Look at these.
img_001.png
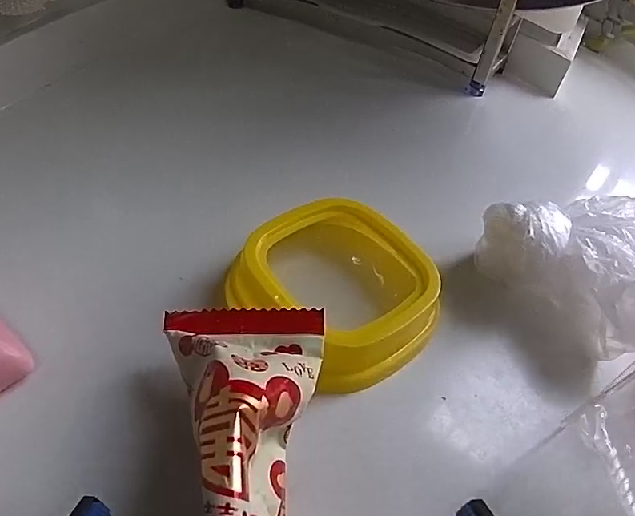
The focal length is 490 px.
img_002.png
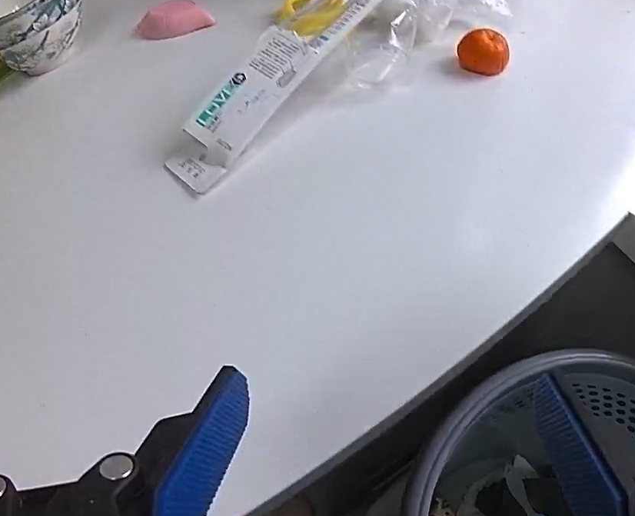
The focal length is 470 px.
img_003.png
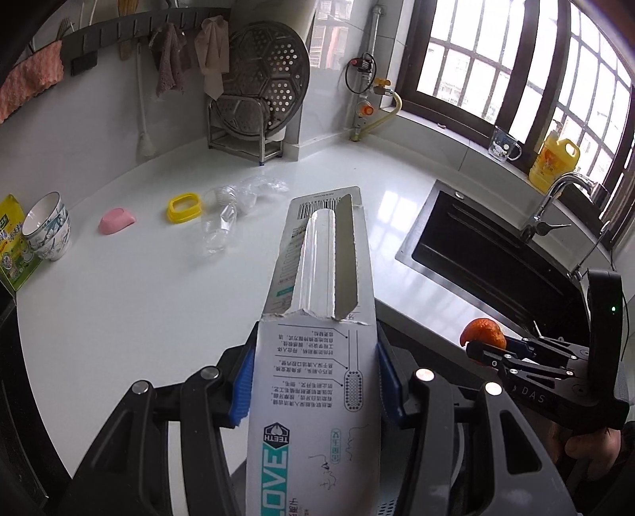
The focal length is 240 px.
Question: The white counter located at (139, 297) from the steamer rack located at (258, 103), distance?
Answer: Around 17.5 in.

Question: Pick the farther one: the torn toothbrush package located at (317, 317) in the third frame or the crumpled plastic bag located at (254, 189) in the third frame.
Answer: Looks like the crumpled plastic bag.

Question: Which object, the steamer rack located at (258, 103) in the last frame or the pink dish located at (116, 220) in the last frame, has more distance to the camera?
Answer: The steamer rack, I'd say.

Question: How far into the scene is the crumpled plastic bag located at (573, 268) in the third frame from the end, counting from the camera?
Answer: 7.0 in.

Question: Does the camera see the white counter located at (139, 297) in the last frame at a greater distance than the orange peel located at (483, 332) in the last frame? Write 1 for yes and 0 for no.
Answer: 1

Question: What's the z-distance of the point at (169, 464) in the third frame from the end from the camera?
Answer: 5.0 in from the camera.

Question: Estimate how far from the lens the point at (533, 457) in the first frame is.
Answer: Roughly 5.8 in from the viewpoint.

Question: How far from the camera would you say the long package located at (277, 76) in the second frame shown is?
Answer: That's 12.8 in.

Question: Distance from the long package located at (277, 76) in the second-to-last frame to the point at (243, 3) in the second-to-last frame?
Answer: They're about 9.0 in apart.

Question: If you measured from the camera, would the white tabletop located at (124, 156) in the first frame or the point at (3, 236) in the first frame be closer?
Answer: The nearer one is the point at (3, 236) in the first frame.

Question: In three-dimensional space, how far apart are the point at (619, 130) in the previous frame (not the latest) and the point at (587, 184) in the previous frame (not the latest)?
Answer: Looks like 3.4 in.

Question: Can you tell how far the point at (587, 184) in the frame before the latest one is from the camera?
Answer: Maybe 11.9 in.

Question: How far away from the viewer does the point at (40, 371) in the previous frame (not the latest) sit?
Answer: I'd estimate 10.0 in.

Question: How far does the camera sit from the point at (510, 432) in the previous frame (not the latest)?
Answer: I'd say 16.2 in.

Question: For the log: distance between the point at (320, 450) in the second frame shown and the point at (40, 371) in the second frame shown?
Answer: The distance is about 7.1 in.

